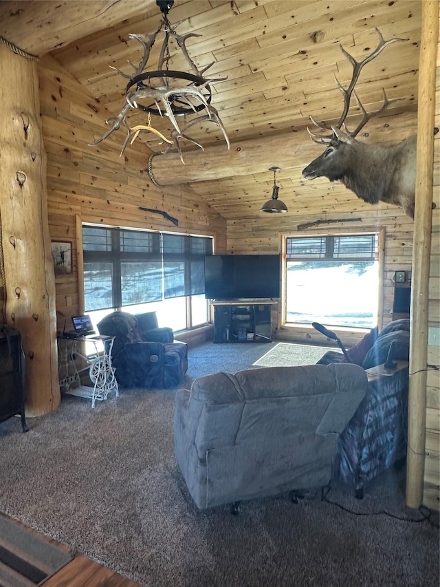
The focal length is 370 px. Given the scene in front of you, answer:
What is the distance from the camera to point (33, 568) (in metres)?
1.90

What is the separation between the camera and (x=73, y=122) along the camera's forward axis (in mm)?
4344

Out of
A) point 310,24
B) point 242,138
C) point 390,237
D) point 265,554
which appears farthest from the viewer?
point 390,237

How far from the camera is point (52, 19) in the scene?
3.10 metres

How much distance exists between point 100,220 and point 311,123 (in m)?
2.94

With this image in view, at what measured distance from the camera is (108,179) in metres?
4.88

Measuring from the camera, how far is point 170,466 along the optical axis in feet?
9.24

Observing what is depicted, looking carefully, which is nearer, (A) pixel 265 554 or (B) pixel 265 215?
(A) pixel 265 554

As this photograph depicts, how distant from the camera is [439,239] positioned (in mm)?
2129

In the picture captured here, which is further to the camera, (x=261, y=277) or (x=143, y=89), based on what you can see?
(x=261, y=277)

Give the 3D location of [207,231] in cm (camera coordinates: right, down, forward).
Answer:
(-23, -120, 716)

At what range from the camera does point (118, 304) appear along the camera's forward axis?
520 centimetres

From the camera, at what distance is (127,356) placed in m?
4.48

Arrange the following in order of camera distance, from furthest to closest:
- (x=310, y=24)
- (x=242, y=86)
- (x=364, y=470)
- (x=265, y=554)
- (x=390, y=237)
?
(x=390, y=237)
(x=242, y=86)
(x=310, y=24)
(x=364, y=470)
(x=265, y=554)

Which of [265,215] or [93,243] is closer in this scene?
[93,243]

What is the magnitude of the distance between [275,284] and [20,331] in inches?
185

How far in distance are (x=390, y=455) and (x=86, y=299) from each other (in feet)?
12.3

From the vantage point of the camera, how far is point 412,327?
2.20 metres

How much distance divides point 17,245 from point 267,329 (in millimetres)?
4827

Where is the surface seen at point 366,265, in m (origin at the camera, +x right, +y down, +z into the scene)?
(2.70, -0.51, 6.82)

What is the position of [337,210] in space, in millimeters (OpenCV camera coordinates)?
(2121, -1484, 6633)

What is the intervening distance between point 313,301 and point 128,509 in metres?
5.91

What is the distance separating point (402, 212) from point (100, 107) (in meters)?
4.87
